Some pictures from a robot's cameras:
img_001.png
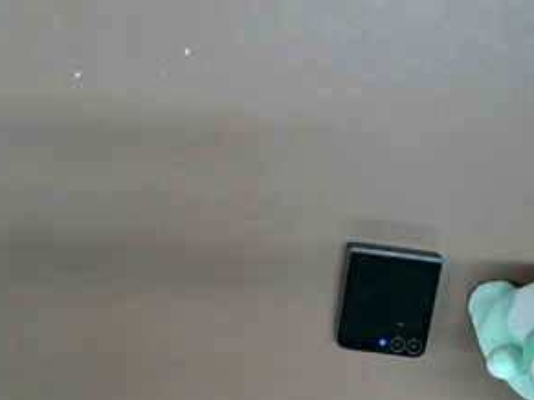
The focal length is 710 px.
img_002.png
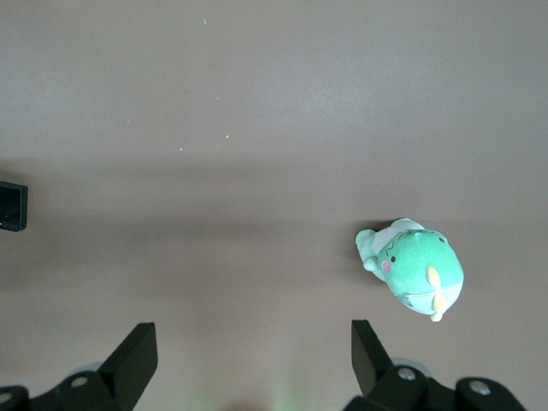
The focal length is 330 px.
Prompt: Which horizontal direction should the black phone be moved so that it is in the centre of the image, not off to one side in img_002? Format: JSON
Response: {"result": "right"}

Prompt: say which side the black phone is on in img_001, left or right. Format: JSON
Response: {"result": "right"}

